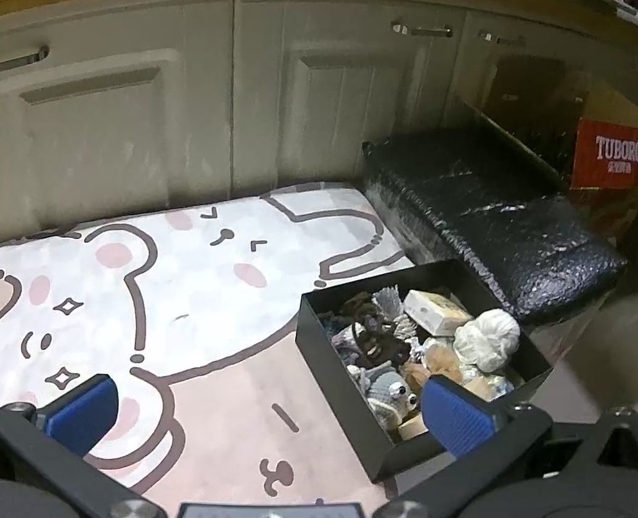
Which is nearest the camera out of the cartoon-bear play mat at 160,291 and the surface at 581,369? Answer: the cartoon-bear play mat at 160,291
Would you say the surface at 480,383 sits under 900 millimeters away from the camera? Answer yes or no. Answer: yes
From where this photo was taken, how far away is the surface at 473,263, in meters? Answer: 0.502 meters
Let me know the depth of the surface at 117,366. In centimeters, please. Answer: 41.9 centimeters
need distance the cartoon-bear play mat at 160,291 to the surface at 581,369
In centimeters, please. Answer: 70.8 centimeters
